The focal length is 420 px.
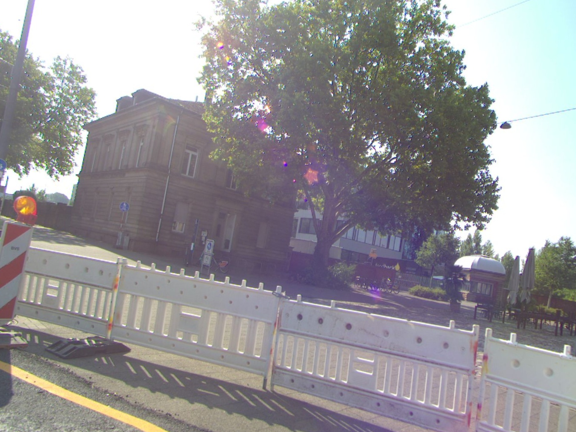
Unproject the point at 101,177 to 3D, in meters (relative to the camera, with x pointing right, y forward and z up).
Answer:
(-15.02, 35.92, 2.89)

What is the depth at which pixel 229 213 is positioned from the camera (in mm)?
34231

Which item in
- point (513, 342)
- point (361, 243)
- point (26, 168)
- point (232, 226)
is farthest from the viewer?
point (361, 243)

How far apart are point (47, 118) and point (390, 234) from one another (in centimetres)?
3286

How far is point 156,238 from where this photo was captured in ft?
95.7

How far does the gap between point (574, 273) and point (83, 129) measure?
50.5 metres

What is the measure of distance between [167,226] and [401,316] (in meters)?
19.1

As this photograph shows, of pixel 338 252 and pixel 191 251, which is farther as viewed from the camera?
pixel 338 252

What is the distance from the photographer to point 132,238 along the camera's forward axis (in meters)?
28.7

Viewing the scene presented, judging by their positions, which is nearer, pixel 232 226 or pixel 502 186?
pixel 502 186

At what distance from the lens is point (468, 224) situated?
2633 centimetres

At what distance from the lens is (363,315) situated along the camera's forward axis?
13.4m

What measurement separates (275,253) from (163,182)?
426 inches

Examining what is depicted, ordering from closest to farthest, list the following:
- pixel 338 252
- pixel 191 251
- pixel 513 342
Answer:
1. pixel 513 342
2. pixel 191 251
3. pixel 338 252

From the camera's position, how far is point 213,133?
31.7 m

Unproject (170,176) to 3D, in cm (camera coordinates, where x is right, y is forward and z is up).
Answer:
(-789, 2964, 252)

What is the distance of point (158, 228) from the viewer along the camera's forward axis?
95.9ft

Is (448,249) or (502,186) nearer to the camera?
(502,186)

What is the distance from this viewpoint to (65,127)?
45.0m

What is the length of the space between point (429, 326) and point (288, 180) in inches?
470

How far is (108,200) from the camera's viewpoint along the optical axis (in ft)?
111

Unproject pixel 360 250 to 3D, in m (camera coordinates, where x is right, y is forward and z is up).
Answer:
(11.14, 63.84, -5.08)

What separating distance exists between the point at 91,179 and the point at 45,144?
37.7 ft
